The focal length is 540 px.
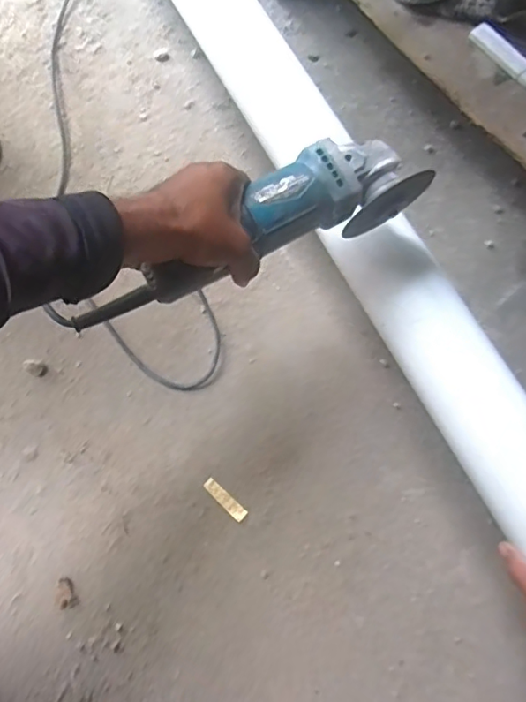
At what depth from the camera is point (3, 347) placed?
69.4 centimetres

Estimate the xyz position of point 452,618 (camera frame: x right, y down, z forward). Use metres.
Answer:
(0.217, 0.307, 0.616)

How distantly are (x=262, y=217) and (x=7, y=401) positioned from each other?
1.422ft

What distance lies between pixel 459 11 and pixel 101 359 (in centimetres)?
64.3

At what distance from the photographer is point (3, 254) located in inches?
12.29

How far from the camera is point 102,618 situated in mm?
611

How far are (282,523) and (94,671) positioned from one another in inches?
10.38

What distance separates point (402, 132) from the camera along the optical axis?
0.771 metres

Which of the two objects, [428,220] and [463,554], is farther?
[428,220]

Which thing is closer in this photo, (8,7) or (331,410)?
(331,410)

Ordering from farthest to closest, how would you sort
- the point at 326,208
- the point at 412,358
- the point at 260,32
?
1. the point at 260,32
2. the point at 412,358
3. the point at 326,208

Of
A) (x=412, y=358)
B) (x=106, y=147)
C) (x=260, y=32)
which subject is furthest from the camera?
(x=106, y=147)

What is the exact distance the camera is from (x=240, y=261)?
43.0 centimetres

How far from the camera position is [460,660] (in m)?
0.597

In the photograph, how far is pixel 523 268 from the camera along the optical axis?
713 mm

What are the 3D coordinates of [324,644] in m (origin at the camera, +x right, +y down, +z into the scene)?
(0.069, 0.330, 0.604)

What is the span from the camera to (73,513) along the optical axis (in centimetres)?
64.2

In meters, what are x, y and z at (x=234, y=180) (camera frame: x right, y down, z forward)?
(-0.023, -0.135, 0.428)

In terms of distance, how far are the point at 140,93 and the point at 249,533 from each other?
2.078ft

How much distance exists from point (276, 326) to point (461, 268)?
0.254 m

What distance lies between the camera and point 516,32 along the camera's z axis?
0.685m

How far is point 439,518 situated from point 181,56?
734 mm
